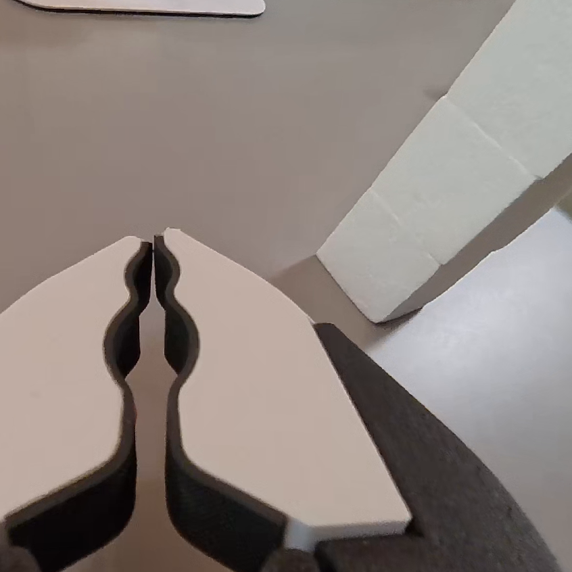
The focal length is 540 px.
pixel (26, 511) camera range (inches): 2.4
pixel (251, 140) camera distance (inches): 13.4
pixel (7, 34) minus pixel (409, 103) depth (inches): -6.3
